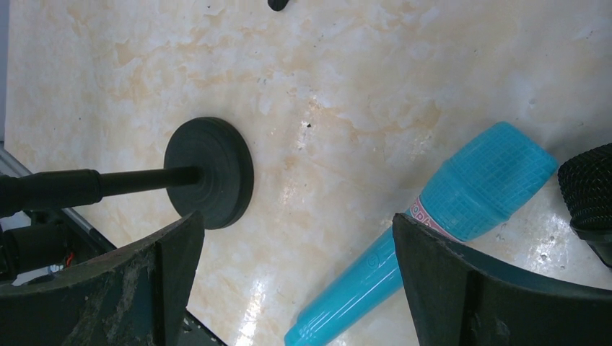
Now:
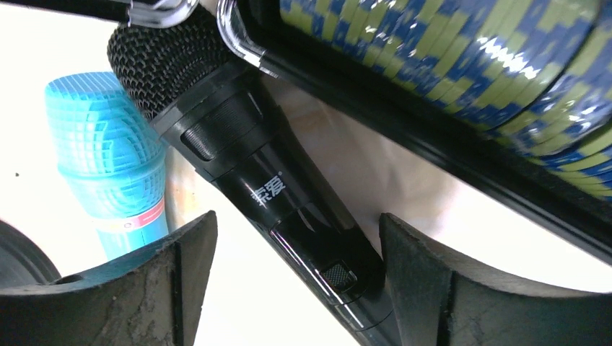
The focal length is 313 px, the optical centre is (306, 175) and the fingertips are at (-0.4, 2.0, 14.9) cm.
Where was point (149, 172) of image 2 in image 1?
[494, 217]
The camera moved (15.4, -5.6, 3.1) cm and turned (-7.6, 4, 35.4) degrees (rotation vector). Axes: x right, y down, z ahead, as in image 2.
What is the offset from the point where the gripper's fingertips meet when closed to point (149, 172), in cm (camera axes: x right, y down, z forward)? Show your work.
Same point in image 1: (494, 217)
Lens distortion: small
With the camera's turn undone = (494, 217) rotated by (7.6, -4, -35.4) degrees = (447, 70)
Parallax in x = 447 - 149 = 298 px
Pixels from centre = 447 - 306 = 141 px
Depth = (focal length * move right - pixels from centre * move ahead) / parallax = (313 * 15.4 - 141 * 3.1) / 298 = (4820.2 - 437.1) / 298 = 4383.1 / 298 = 14.7 cm
Right of the camera = (x - centre x) * depth / focal length = (149 - 306) * 14.7 / 313 = -7.4 cm
Down from the camera = (y - centre y) * depth / focal length = (172 - 175) * 14.7 / 313 = -0.1 cm
From the fingertips = (right, down, depth) - fingertips = (-7.4, -0.1, 14.7) - (-0.4, 2.0, 14.9) = (-7.0, -2.1, -0.2) cm
Between the fingers? no
